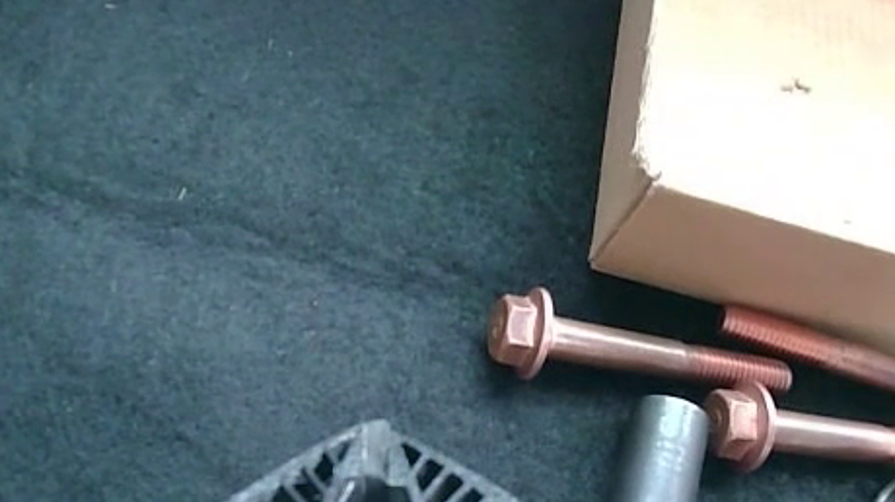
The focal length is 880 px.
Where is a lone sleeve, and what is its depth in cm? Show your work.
Position in the image: (654, 481)
Edges: (613, 472), (697, 491)
Size in pixels = sqrt((697 - 613)^2 + (491 - 472)^2) = 86 px
Actual size: about 1.7 cm
Distance = focal length * actual size / size in pixels = 880 * 1.7 / 86 = 17.4 cm
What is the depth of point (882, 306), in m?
0.20
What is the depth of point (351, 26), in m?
0.23
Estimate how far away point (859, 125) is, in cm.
26.4
